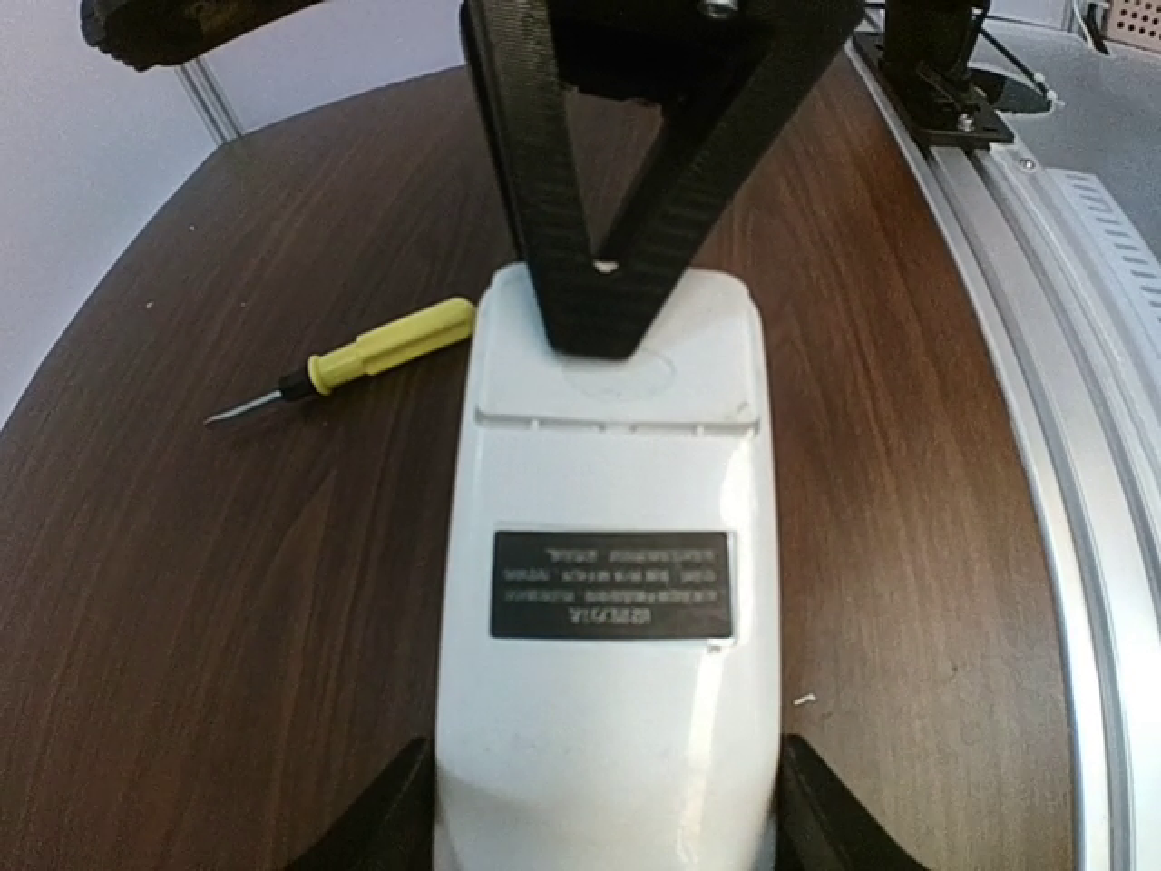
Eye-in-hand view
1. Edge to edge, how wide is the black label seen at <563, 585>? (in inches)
0.6
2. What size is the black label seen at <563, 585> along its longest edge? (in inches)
1.4
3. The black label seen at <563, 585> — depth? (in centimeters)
9.1
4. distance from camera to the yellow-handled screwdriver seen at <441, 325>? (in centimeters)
25.9
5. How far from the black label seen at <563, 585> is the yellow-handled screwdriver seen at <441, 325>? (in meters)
0.195
